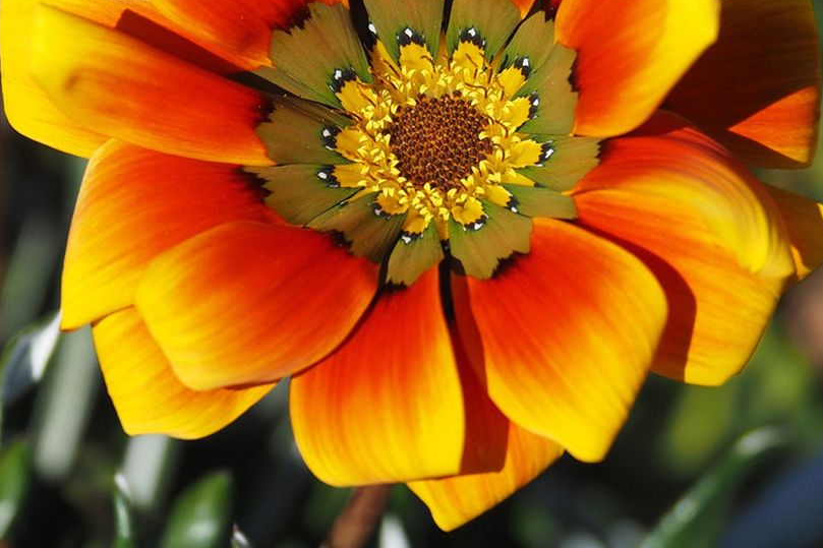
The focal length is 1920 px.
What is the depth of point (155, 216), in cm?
18.0
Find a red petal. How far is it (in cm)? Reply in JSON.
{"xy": [252, 301], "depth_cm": 17.5}
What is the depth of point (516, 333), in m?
0.176
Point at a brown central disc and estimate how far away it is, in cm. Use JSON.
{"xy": [439, 141], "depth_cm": 20.8}
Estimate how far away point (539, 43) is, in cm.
19.7
